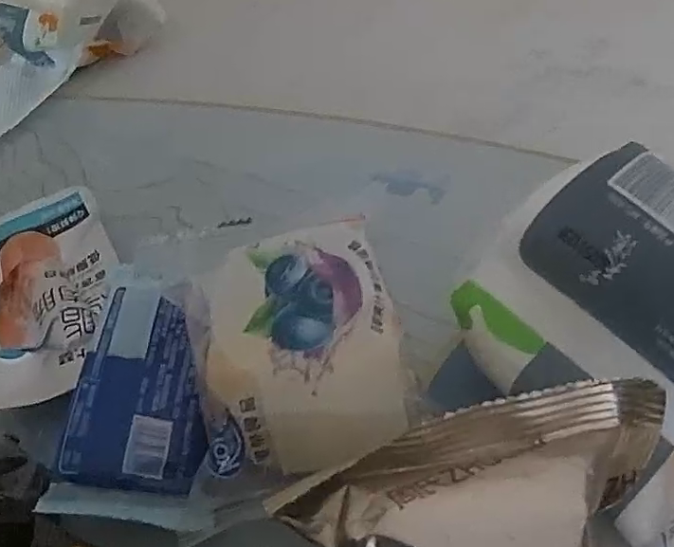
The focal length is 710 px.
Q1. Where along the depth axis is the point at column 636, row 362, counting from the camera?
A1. It's 17.0 centimeters away.

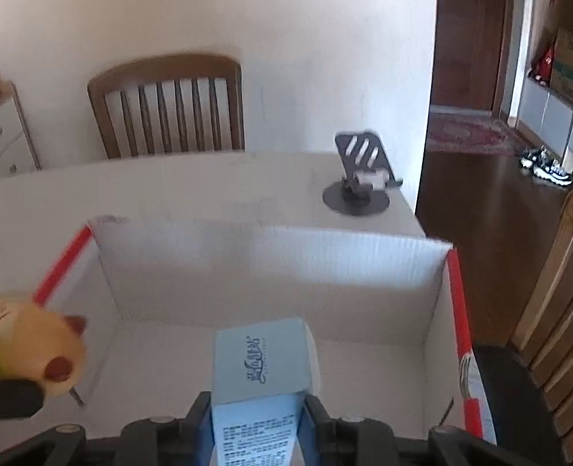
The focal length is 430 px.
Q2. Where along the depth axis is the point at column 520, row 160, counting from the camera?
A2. It's 228.6 centimeters away.

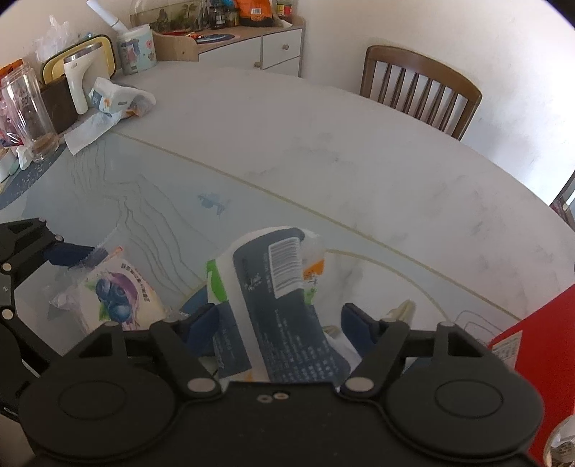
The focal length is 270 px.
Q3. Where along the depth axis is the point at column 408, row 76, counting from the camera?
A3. It's 78.9 centimeters away.

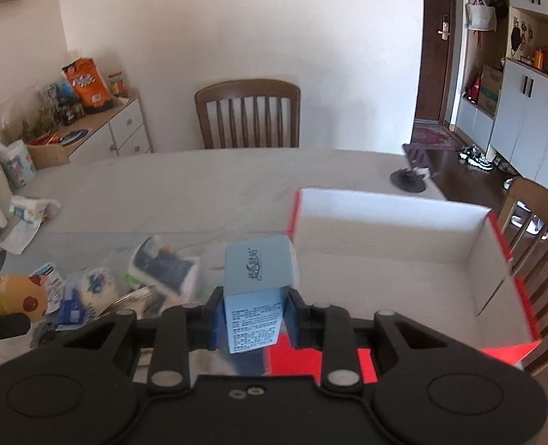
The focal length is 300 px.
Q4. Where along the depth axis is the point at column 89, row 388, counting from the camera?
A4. It's 4.6 centimeters away.

